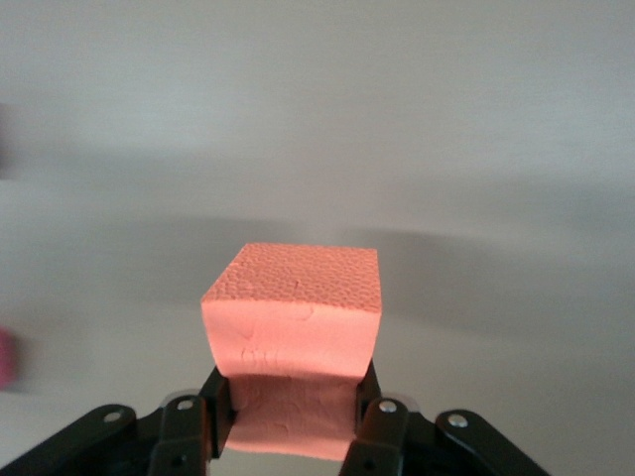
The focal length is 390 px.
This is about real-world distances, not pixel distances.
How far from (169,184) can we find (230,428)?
0.708ft

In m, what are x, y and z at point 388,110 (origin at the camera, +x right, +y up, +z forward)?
(0.048, 0.094, 0.273)

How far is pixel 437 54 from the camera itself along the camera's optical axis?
261 millimetres

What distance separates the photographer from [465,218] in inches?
11.19

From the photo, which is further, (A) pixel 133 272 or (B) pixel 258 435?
(A) pixel 133 272

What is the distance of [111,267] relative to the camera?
32.4cm

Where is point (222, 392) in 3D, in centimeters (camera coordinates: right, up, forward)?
(-3.3, -5.1, 12.9)

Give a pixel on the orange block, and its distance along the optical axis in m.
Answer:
[294, 315], 0.126 m

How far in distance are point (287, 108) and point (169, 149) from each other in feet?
0.319

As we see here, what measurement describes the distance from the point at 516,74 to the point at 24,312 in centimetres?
44.6

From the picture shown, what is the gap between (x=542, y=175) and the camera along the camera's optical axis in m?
0.272

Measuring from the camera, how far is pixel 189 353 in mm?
335

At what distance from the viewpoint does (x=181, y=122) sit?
28.9cm

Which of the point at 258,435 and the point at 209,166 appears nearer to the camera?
the point at 258,435

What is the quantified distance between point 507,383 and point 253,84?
307mm

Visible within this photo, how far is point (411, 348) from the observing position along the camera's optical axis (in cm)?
31.3

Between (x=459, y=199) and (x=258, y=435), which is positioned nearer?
(x=258, y=435)

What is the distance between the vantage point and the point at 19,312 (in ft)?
1.128
